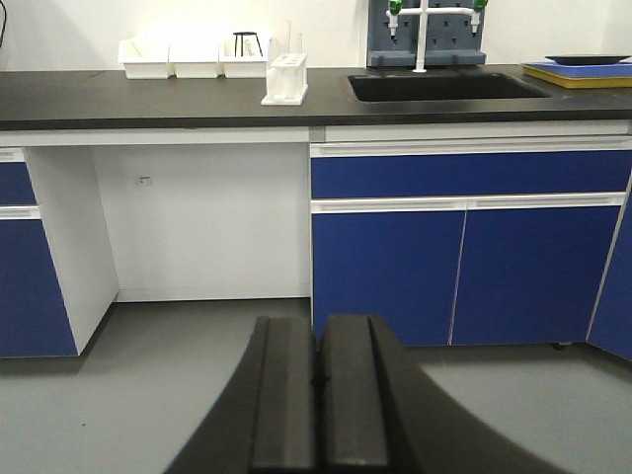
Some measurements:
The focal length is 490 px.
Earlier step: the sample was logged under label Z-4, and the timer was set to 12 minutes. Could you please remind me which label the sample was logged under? The sample was logged under label Z-4.
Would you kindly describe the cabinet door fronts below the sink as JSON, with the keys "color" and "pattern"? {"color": "blue", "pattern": "plain"}
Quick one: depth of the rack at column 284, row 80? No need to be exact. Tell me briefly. Close to 1190 mm.
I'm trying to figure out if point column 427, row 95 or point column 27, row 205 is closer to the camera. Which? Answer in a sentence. I'd say point column 27, row 205.
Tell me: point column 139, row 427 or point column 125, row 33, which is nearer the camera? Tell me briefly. Point column 139, row 427.
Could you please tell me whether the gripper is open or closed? Closed
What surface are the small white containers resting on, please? A dark countertop
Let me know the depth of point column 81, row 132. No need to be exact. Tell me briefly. 1107 mm, roughly.
